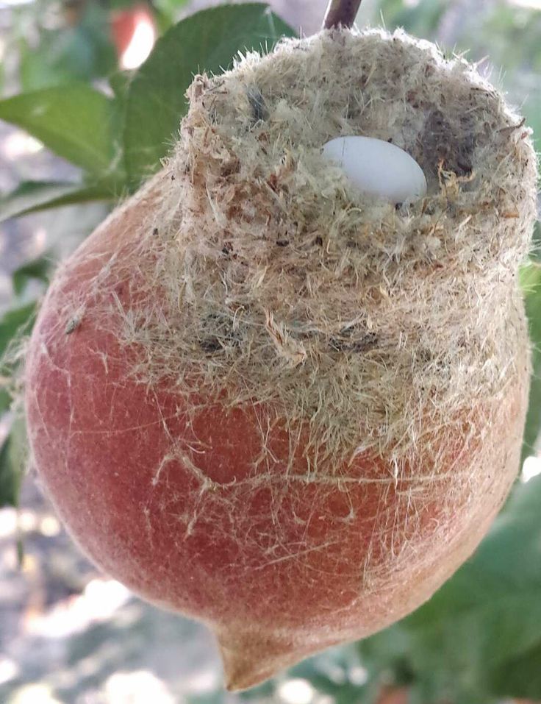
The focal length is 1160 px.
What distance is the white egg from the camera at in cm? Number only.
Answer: 13.1
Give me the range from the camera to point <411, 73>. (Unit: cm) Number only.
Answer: 14.7
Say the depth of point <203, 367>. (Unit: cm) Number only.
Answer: 14.1
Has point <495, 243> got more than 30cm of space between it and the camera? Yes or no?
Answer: no
